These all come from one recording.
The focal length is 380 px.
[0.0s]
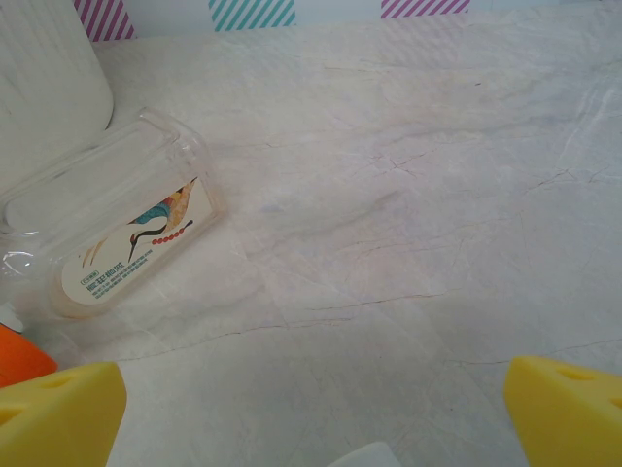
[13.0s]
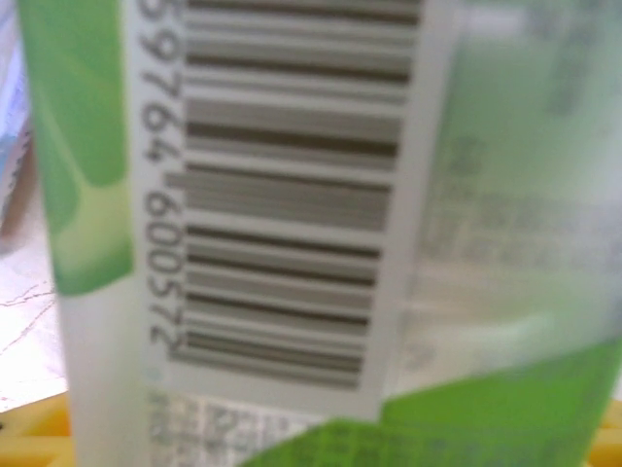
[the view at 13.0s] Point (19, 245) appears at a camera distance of 4 inches.
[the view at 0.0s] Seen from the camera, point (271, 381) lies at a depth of 6 inches.
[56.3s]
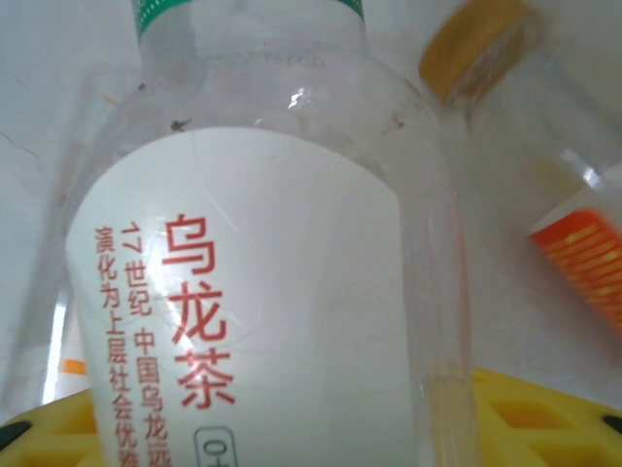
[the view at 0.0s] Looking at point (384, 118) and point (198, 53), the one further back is point (198, 53).
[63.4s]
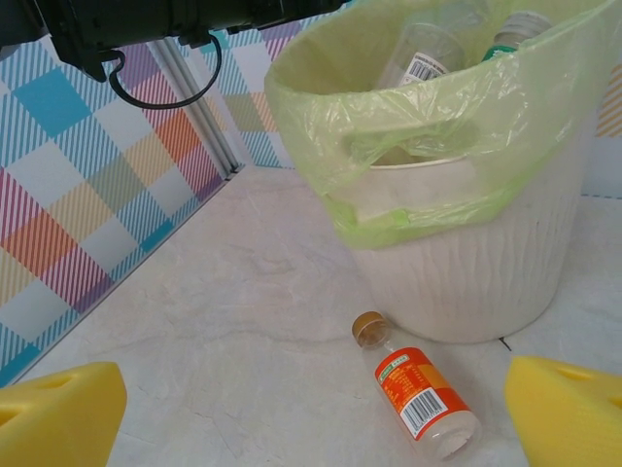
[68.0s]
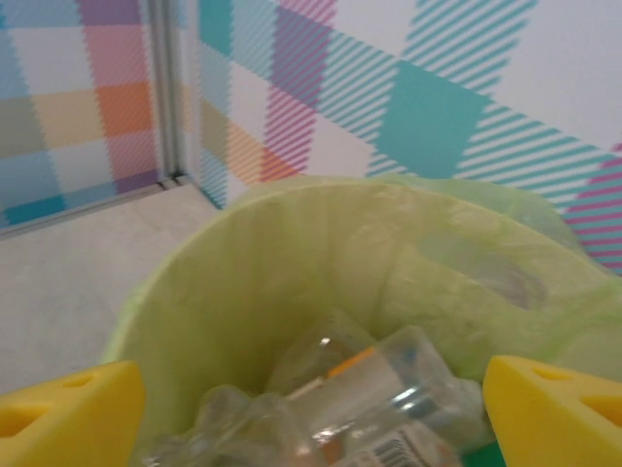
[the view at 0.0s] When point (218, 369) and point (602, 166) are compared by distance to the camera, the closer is point (218, 369).
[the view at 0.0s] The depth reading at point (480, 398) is 6 inches.
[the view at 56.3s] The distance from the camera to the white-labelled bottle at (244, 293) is 2 inches.
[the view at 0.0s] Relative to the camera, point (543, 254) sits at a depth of 7 inches.
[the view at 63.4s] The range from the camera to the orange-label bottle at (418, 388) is 13 inches.
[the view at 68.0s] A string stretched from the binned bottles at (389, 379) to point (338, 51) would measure 13 inches.
